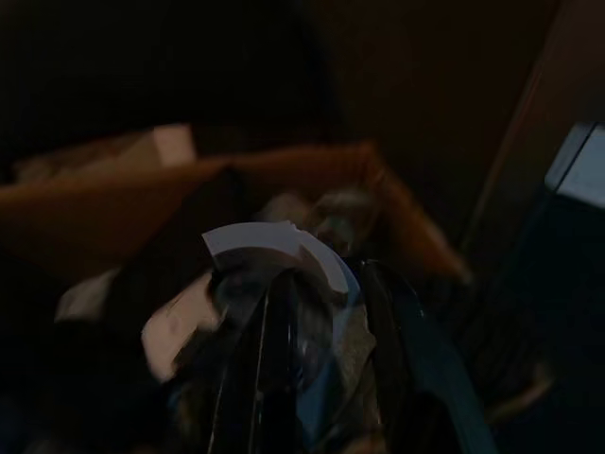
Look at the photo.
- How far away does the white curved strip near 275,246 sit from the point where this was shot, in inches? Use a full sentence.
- The distance between the lens and the white curved strip near 275,246 is 4.2 inches.
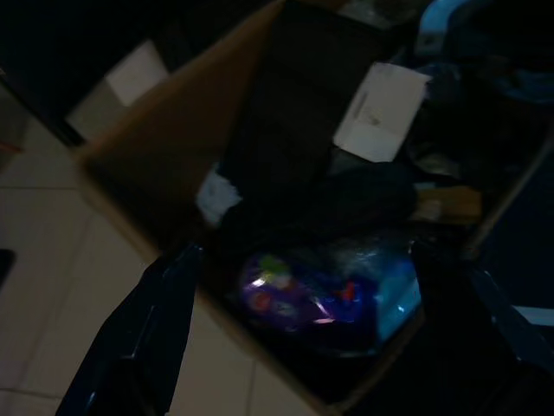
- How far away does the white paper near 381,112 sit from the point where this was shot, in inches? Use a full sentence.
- The distance between the lens and the white paper near 381,112 is 13.0 inches.
